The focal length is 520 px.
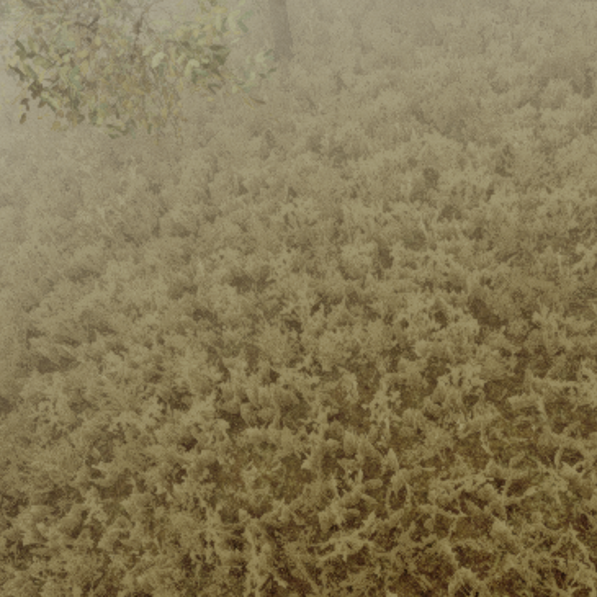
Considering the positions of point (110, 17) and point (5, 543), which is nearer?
point (5, 543)

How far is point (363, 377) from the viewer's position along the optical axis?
20.1 feet

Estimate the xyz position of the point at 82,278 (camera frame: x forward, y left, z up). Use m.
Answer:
(8.29, 3.48, 0.31)

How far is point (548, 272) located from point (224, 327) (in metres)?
3.84

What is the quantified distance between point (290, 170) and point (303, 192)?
83 cm

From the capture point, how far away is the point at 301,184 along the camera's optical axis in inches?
307

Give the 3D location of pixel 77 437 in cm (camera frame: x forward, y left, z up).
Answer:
(629, 272, -172)

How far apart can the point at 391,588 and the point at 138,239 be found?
253 inches

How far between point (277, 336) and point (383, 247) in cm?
207

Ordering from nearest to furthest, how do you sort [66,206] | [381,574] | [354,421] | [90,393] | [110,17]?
[381,574], [354,421], [90,393], [110,17], [66,206]

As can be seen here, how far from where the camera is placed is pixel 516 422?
5381 millimetres

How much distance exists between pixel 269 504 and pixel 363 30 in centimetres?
904

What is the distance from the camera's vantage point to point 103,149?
982 cm

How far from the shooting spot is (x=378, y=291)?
21.1ft

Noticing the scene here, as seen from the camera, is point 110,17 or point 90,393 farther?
point 110,17

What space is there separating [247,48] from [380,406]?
849cm

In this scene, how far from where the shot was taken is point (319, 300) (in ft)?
22.4

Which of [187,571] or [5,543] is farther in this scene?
[5,543]

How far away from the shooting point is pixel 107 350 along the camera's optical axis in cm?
712

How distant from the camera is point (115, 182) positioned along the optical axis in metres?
9.33

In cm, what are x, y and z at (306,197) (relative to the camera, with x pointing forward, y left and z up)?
(767, -11, 146)

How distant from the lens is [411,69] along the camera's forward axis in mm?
9252

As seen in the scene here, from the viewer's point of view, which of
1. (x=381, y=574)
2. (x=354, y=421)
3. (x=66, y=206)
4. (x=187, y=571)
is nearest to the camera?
(x=381, y=574)
